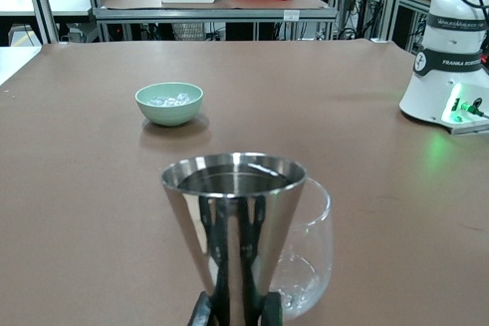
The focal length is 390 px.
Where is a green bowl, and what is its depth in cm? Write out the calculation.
Location: (167, 115)
Opposite edges: (137, 104), (200, 104)
Size in pixels = 200 − 137 = 63 px
Actual size ≈ 11.8 cm
Depth = focal length × actual size ÷ size in pixels = 390 × 11.8 ÷ 63 = 73.0 cm
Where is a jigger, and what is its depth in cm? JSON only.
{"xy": [234, 199], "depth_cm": 10.3}
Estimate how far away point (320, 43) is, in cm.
137.1
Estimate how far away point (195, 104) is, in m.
0.753
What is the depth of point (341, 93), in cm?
96.0
